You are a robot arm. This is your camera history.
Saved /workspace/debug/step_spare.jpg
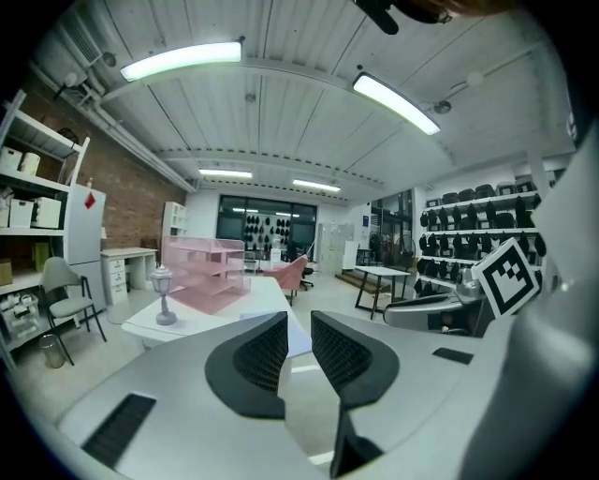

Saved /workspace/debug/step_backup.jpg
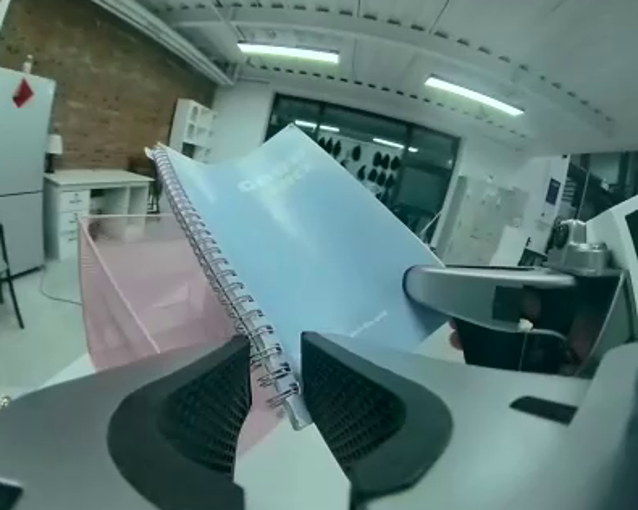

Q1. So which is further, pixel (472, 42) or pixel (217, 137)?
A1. Pixel (217, 137).

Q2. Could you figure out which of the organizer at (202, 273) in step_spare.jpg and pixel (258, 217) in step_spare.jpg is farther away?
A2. Pixel (258, 217) in step_spare.jpg.

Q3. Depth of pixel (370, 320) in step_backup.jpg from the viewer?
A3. Approx. 0.17 meters.

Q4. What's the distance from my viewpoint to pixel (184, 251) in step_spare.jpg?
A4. Approx. 0.49 meters.

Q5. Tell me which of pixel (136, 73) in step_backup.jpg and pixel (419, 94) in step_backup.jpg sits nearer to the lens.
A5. Pixel (136, 73) in step_backup.jpg.

